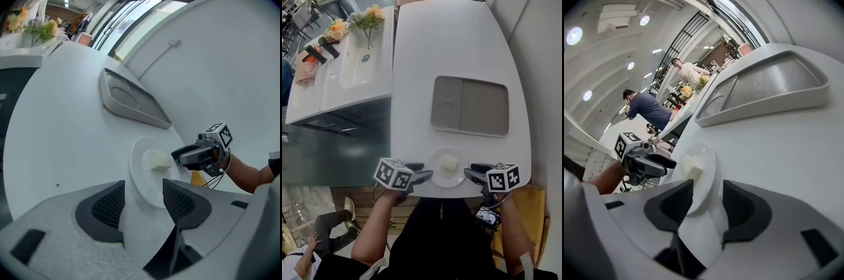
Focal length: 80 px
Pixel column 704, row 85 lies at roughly 30.1in from the camera.
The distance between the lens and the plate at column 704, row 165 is 6.0in.
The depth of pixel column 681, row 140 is 14.4in.
